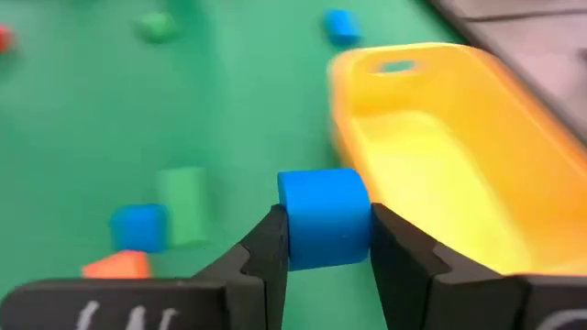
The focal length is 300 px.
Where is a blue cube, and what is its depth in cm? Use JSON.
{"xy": [341, 27], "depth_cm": 37.3}
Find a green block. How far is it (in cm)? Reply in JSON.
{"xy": [182, 186], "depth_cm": 24.8}
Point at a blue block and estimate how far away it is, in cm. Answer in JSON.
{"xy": [323, 195], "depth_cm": 9.9}
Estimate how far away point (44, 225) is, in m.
0.223
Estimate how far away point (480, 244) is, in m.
0.242
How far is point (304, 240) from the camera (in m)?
0.096
